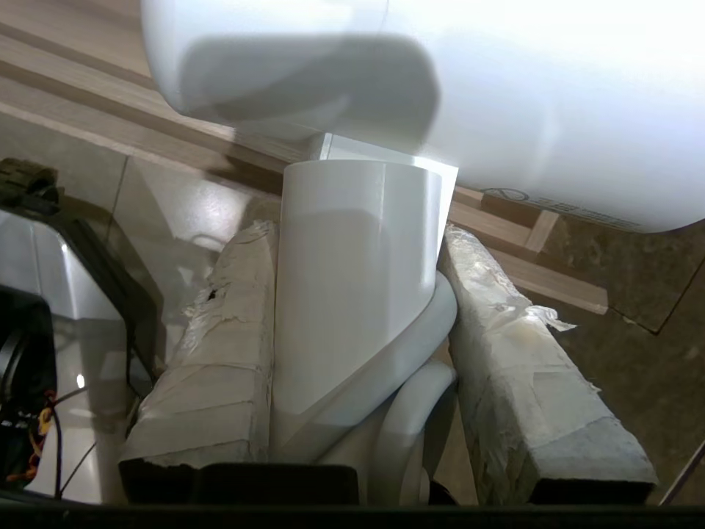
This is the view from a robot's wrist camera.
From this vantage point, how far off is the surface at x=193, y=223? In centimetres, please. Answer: 71.7 centimeters
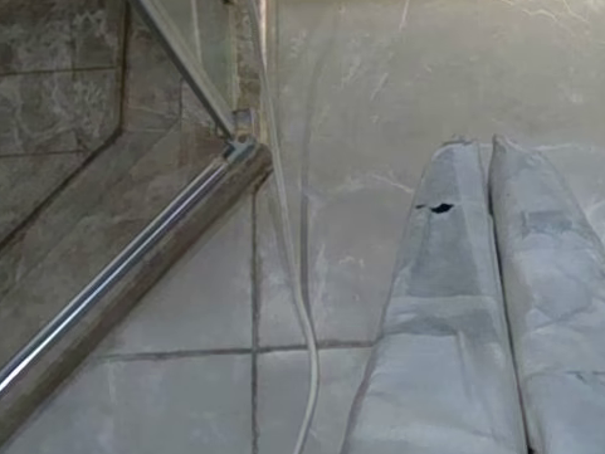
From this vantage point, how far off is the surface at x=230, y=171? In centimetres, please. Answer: 64.2 centimeters
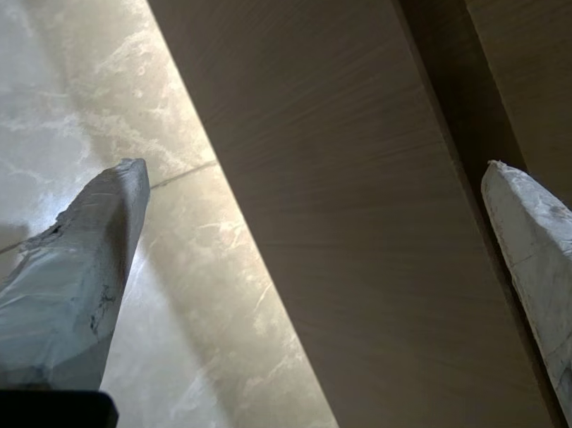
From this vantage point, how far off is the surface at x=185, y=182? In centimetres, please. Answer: 54.3 centimeters
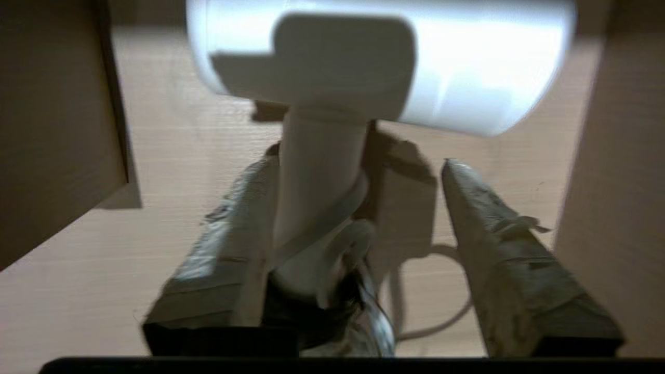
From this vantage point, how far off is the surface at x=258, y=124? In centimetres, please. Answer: 22.4 centimeters
